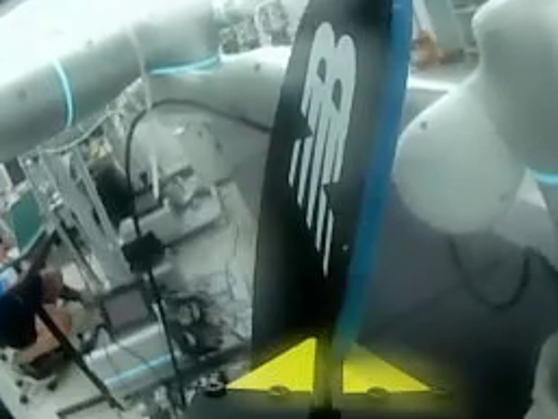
the spot at (189, 211) → the spot at (517, 363) length (feet):
11.2
the spot at (46, 207) distance to camera (feet):
6.3
3D distance between the spot at (87, 311) and the spot at (211, 252) (feet):
3.3
